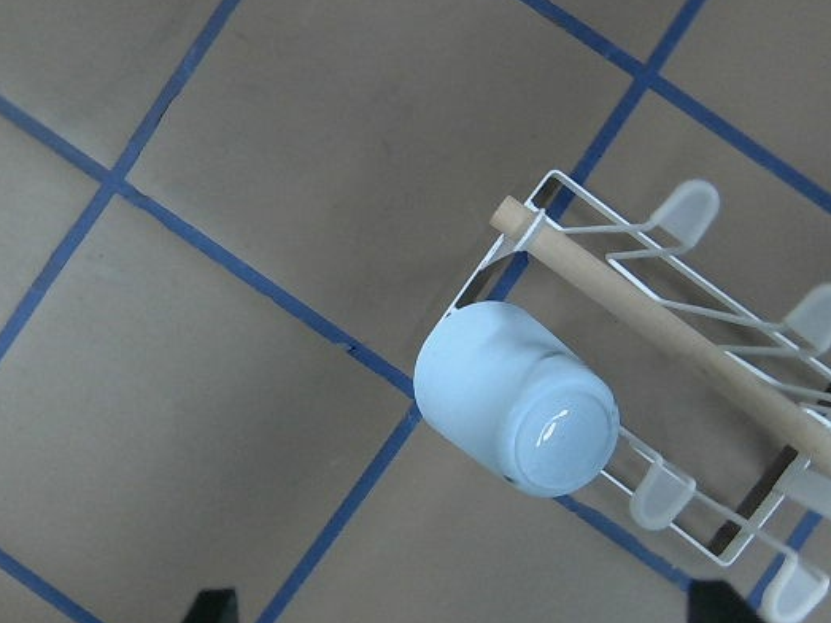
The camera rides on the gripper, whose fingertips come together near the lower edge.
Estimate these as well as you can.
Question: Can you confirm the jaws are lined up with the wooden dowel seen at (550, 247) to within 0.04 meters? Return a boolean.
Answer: false

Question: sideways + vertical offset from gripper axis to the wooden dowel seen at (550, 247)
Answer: 4.4 centimeters right, 7.7 centimeters up

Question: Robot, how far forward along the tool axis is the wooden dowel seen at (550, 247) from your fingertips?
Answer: 13.1 centimeters

